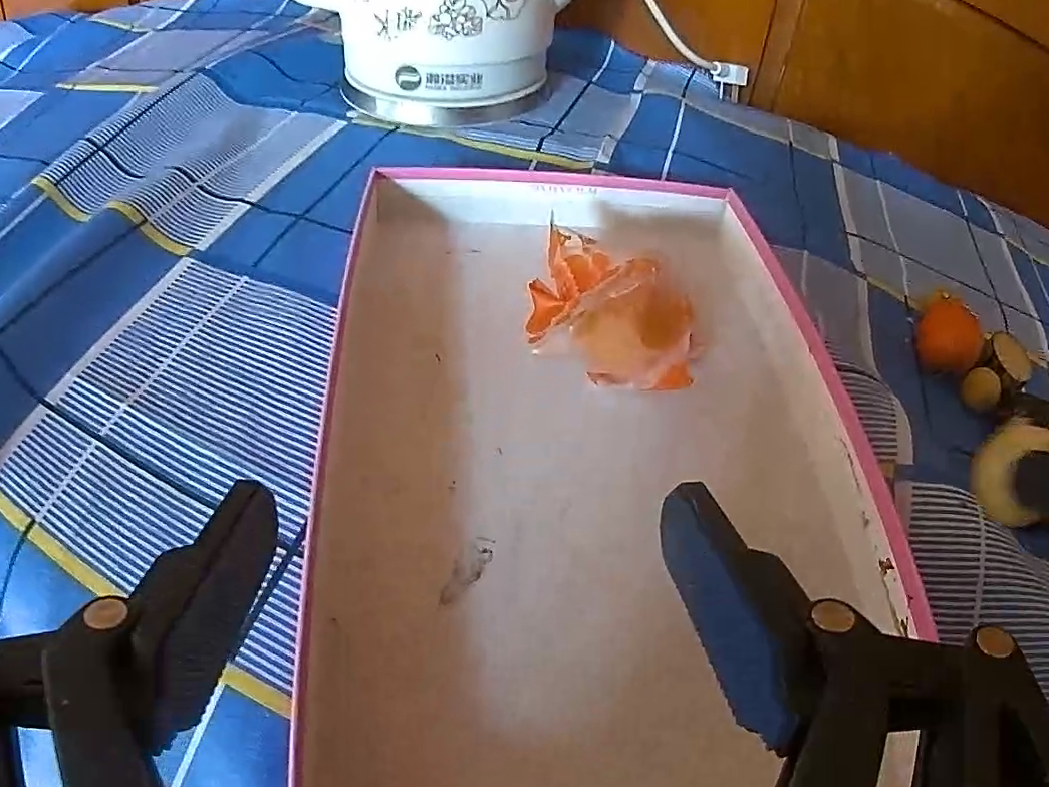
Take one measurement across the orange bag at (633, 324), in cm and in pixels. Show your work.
True size: about 6.2 cm
Opposite edges: (529, 287), (696, 347)
Apparent size = sqrt((696 - 529)^2 + (347 - 287)^2) = 177 px
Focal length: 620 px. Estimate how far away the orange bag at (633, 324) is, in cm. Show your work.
Distance from the camera = focal length * true size / apparent size = 620 * 6.2 / 177 = 21.7 cm
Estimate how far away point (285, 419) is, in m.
0.221
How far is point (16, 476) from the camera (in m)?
0.188
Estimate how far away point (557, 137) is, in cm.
37.9
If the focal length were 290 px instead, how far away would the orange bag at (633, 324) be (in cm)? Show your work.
Distance from the camera = focal length * true size / apparent size = 290 * 6.2 / 177 = 10.2 cm
